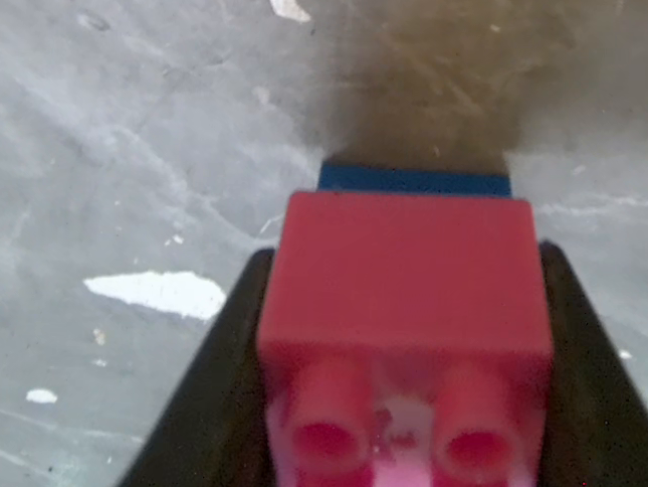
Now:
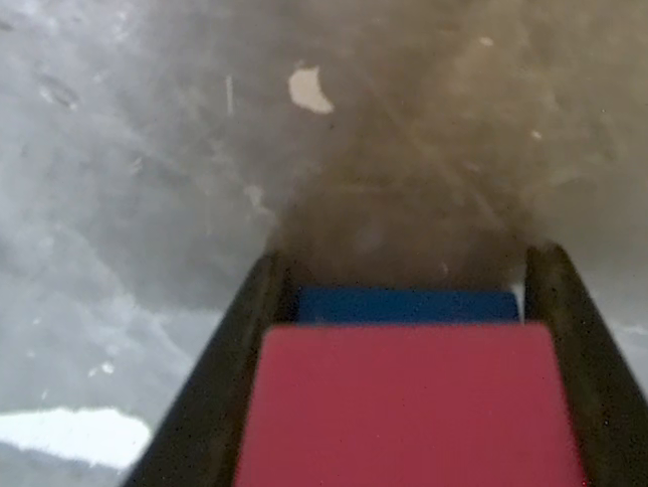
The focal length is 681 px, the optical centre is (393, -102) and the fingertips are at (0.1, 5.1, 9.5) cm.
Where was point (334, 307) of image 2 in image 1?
[343, 179]
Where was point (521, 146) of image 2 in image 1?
[483, 39]
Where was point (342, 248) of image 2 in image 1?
[344, 135]
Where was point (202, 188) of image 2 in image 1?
[219, 91]
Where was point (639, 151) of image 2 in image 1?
[596, 36]
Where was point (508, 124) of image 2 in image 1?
[467, 20]
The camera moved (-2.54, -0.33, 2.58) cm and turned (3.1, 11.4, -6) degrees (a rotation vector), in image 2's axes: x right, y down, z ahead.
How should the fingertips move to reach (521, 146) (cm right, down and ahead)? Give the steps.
Same point in image 1: (483, 39)
Lens distortion: small
With the camera's turn undone = (483, 39) rotated by (-3.1, -11.4, 6) degrees = (330, 79)
Disparity in x = 330 − 521 = -191 px
Pixels from centre = 330 − 393 = -63 px
Depth = (focal length × move right − pixels from centre × move ahead) ÷ disparity = (681 × (-2.54) − (-63) × 2.58) ÷ (-191) = (-1729.74 − (-162.54)) ÷ (-191) = -1567.2 ÷ (-191) = 8.2 cm
Right of the camera ≈ 1.5 cm
Down from the camera ≈ 2.8 cm
From the fingertips = (right, down, depth) − fingertips = (1.5, 2.8, 8.2) − (0.1, 5.1, 9.5) = (1.4, -2.3, -1.3) cm
Is that point where the fingertips would close? no
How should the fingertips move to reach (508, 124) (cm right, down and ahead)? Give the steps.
Same point in image 1: (467, 20)
Lens distortion: small
With the camera's turn undone = (467, 20) rotated by (-3.1, -11.4, 6) degrees = (316, 59)
Disparity in x = 316 − 508 = -192 px
Pixels from centre = 316 − 393 = -77 px
Depth = (focal length × move right − pixels from centre × move ahead) ÷ disparity = (681 × (-2.54) − (-77) × 2.58) ÷ (-192) = (-1729.74 − (-198.66)) ÷ (-192) = -1531.08 ÷ (-192) = 8.0 cm
Right of the camera ≈ 1.3 cm
Down from the camera ≈ 2.5 cm
From the fingertips = (right, down, depth) − fingertips = (1.3, 2.5, 8.0) − (0.1, 5.1, 9.5) = (1.2, -2.6, -1.5) cm
Is that point where the fingertips would close? no
